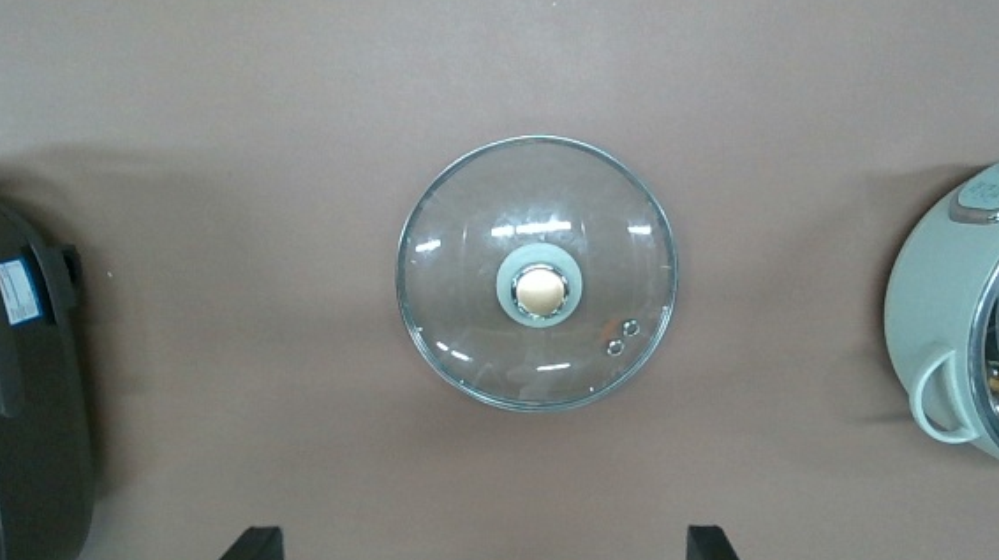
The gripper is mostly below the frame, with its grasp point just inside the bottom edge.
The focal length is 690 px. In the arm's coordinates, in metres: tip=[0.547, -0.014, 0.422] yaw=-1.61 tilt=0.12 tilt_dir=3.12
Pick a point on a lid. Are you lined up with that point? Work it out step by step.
Lid: at (538, 263)
Spot straight below the gripper: (516, 258)
Gap right in the image: about 0.017 m
Gap up in the image: about -0.003 m
Image right, in the arm's axes = (cos(yaw), sin(yaw)) = (cos(-1.61), sin(-1.61)) = (-0.039, -0.999)
Image up, in the arm's axes = (-sin(yaw), cos(yaw)) = (0.999, -0.039)
Move = gap right * image right + gap up * image up = 0.017 * (-0.039, -0.999) + (-0.003) * (0.999, -0.039) = (-0.004, -0.017) m
Target = tip + move = (0.547, -0.014) + (-0.004, -0.017) = (0.543, -0.031) m
Distance to move = sqrt((-0.004)^2 + (-0.017)^2) = 0.017 m
Lined up (within 0.02 m)? 0.017 < 0.02, so yes
